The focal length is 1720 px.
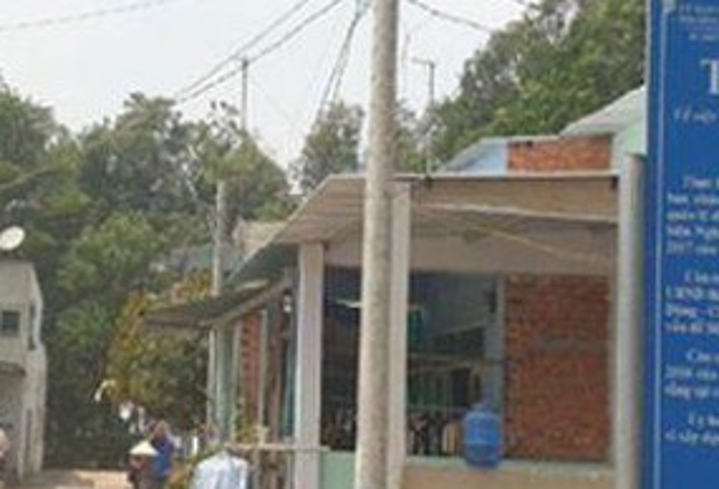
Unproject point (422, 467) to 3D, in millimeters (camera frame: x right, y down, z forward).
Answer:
(450, 1606, 12496)

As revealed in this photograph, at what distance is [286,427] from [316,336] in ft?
12.8

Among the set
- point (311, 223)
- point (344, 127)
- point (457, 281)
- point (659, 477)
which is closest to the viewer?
point (659, 477)

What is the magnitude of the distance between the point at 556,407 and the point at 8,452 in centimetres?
2641

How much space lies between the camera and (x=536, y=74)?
39475 millimetres

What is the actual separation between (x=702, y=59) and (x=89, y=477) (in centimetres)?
4176

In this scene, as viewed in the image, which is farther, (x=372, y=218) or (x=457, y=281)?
(x=457, y=281)

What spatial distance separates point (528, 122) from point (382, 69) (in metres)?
23.7

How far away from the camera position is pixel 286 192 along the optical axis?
57278mm

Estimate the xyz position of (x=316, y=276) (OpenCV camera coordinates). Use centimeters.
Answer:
(-37, 27, 1484)

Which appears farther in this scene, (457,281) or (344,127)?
(344,127)

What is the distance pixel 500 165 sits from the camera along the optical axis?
21.9m

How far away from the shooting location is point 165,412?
37.1 meters

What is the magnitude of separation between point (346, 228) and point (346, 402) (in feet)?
16.1

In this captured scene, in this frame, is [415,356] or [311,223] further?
[415,356]

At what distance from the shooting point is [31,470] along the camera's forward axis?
4586cm

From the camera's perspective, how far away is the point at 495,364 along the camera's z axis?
15.6 meters

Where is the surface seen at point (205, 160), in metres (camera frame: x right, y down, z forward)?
(-5.42, -2.98, 60.37)

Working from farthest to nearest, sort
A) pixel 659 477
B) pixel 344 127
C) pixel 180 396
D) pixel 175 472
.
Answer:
1. pixel 344 127
2. pixel 180 396
3. pixel 175 472
4. pixel 659 477

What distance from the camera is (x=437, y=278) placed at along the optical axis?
712 inches

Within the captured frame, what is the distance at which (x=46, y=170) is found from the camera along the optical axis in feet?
188

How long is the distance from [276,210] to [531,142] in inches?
1245

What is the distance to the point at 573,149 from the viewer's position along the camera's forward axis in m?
21.3
